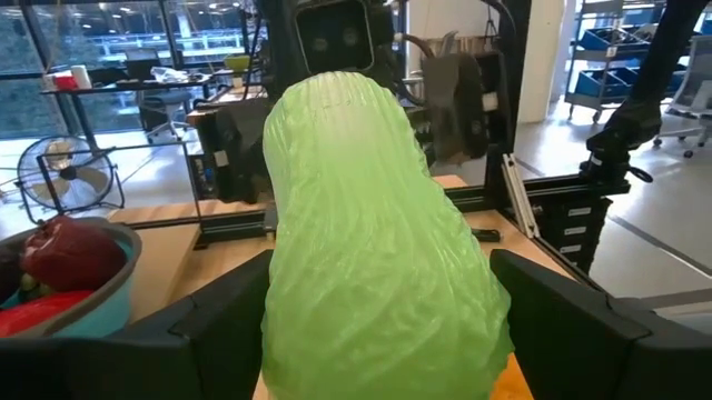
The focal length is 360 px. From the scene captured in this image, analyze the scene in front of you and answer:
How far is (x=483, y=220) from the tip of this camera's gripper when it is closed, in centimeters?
57.0

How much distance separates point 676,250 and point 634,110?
1.866 m

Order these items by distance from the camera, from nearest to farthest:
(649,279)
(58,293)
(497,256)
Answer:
(497,256) → (58,293) → (649,279)

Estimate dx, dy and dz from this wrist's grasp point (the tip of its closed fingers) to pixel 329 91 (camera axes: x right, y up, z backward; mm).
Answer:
(-20, 57, -12)

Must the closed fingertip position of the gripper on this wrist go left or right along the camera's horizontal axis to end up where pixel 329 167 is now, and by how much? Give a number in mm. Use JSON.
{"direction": "left", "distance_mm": 18}

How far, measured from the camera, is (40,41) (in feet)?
11.883

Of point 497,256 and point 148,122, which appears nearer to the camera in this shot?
point 497,256

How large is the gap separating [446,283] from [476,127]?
0.143 meters

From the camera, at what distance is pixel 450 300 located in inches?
3.20

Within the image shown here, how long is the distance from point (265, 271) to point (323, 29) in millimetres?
179

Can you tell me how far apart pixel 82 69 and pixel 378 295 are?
477.5 cm

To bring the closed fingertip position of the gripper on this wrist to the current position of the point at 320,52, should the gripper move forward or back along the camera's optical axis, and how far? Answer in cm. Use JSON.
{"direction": "forward", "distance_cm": 11.5}

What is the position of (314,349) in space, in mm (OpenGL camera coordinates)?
(-10, -32, -79)

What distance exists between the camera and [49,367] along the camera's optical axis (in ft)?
0.112

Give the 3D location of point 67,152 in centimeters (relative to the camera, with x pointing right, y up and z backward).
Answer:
(-240.4, 42.0, -294.0)

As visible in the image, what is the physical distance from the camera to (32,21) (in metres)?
3.557

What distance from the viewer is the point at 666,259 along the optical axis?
1.886 meters

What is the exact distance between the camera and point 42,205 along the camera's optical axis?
281.6 centimetres

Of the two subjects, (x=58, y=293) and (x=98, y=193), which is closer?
(x=58, y=293)

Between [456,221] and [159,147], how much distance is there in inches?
178.76

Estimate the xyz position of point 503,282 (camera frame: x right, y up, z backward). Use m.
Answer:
(0.038, -0.021, -0.095)

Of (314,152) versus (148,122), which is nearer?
(314,152)

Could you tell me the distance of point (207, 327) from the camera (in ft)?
0.203

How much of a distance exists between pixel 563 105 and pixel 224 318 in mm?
5189

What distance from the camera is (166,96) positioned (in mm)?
3889

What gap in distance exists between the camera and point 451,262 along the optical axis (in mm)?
87

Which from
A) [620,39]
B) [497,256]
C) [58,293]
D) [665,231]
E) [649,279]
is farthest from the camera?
[620,39]
